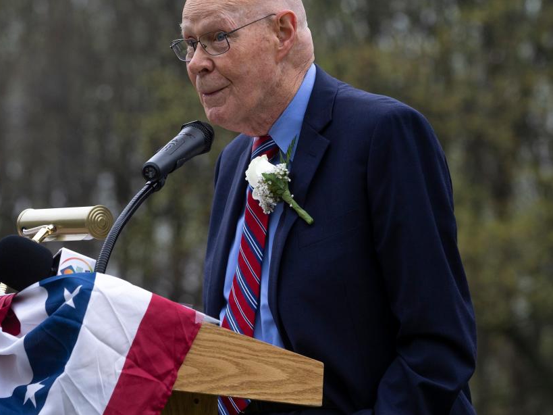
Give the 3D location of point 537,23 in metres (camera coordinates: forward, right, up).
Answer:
(22.32, 2.73, 1.91)

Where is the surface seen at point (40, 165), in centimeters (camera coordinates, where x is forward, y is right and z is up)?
(3038, -337, 60)

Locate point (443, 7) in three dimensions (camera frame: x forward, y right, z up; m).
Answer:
(23.45, 1.84, 2.20)

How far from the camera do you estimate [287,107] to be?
5435 millimetres

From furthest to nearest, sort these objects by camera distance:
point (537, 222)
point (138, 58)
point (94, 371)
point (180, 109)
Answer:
point (138, 58) → point (180, 109) → point (537, 222) → point (94, 371)

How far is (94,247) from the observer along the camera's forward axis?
2653 cm

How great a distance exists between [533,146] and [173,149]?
58.5 ft

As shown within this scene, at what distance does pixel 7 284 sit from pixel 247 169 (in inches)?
42.6

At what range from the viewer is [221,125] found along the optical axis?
18.0ft

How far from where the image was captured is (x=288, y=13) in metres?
5.33

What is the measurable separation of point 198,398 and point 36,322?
22.6 inches

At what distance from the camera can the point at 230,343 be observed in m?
4.26

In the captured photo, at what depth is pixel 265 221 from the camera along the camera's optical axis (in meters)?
5.29

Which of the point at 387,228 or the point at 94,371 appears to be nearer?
the point at 94,371

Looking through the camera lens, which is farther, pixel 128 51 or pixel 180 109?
pixel 128 51

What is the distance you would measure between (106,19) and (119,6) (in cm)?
76

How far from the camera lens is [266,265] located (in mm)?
5172

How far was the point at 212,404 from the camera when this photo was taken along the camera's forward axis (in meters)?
4.61

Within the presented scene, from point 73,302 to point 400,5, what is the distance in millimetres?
19962

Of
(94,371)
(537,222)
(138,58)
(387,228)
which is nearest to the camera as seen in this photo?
(94,371)

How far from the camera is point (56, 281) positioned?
13.4 ft

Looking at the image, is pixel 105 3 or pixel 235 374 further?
pixel 105 3

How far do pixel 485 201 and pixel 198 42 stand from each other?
17516mm
